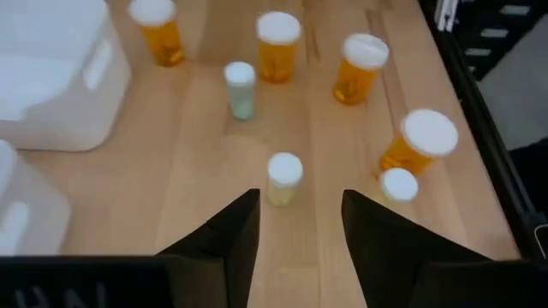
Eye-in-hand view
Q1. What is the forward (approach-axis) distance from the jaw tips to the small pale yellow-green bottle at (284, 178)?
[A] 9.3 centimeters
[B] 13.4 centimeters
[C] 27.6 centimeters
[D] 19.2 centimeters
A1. A

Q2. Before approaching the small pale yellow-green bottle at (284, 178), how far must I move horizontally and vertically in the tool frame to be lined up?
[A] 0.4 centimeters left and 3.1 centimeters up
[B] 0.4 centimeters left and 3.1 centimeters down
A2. B

